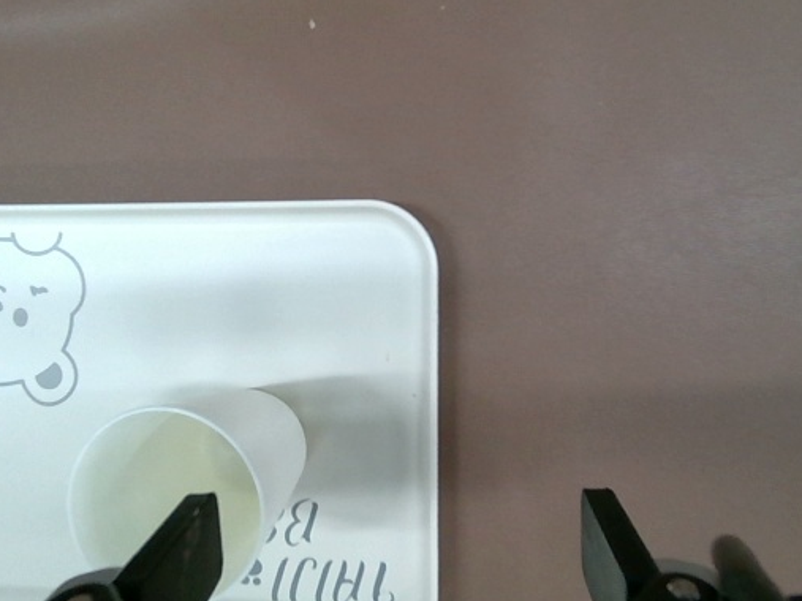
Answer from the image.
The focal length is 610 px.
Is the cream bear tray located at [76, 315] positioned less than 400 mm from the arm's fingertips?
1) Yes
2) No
1
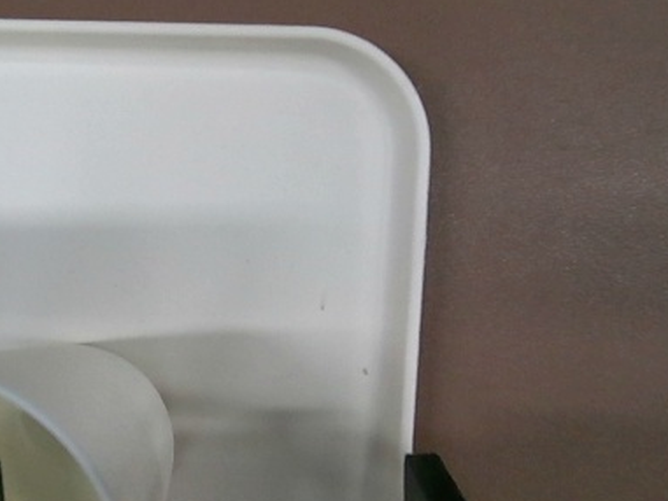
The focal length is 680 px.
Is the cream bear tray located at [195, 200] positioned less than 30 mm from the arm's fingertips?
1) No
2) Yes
1
